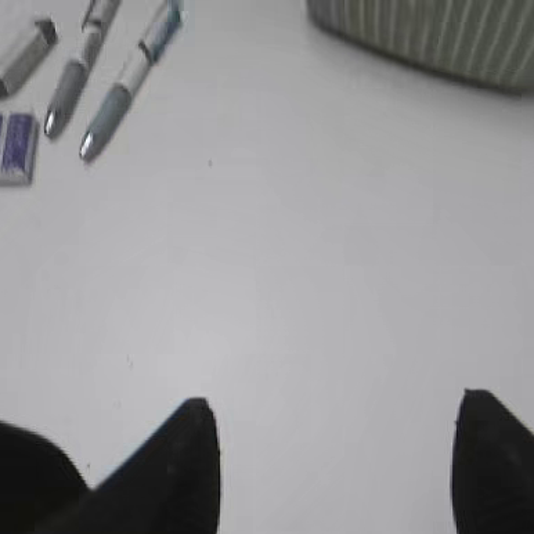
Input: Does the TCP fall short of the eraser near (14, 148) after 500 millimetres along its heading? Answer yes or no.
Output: No
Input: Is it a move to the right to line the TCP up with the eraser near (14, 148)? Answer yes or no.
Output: No
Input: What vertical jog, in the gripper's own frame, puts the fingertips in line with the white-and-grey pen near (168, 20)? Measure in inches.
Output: Up 2.3 inches
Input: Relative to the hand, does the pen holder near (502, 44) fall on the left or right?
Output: Right
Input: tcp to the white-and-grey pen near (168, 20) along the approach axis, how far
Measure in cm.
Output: 39.4 centimetres
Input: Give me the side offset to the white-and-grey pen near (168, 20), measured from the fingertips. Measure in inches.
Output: Left 4.2 inches
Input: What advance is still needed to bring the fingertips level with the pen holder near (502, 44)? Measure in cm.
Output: 33.7 centimetres
